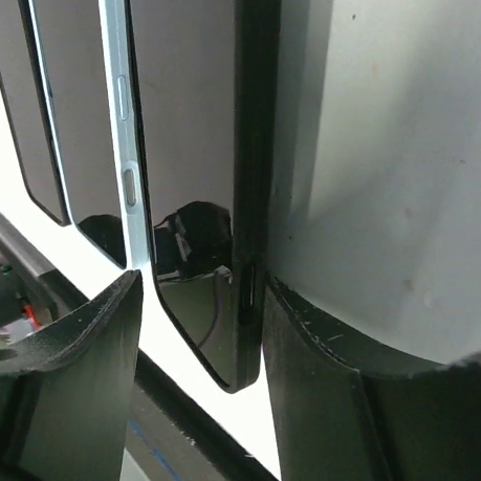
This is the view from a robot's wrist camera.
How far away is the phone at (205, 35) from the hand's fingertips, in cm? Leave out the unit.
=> 8.0
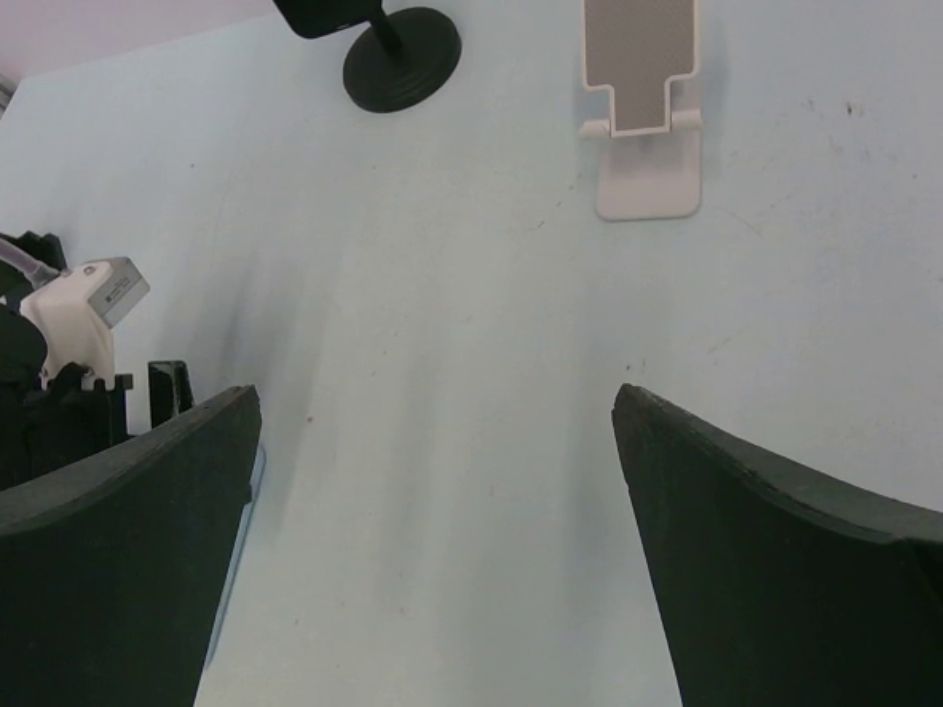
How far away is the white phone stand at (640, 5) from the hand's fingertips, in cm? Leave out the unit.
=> 30.5
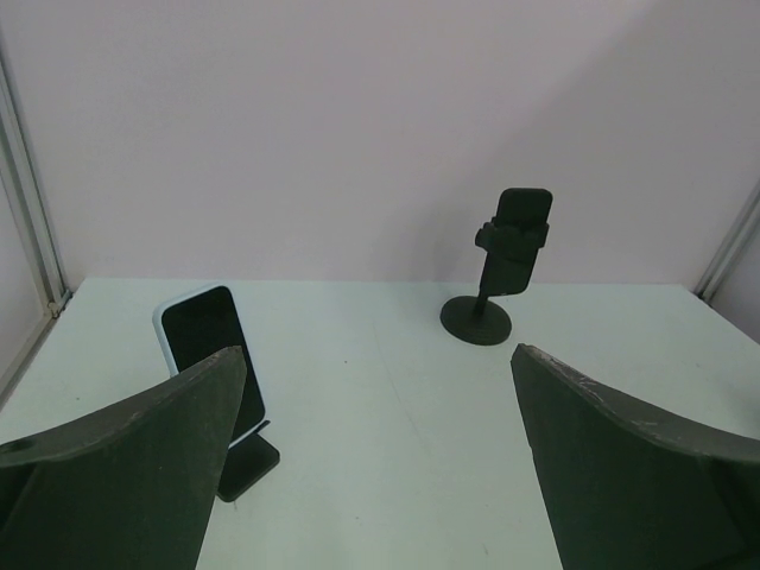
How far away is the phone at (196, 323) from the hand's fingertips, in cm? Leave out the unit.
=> 29.7
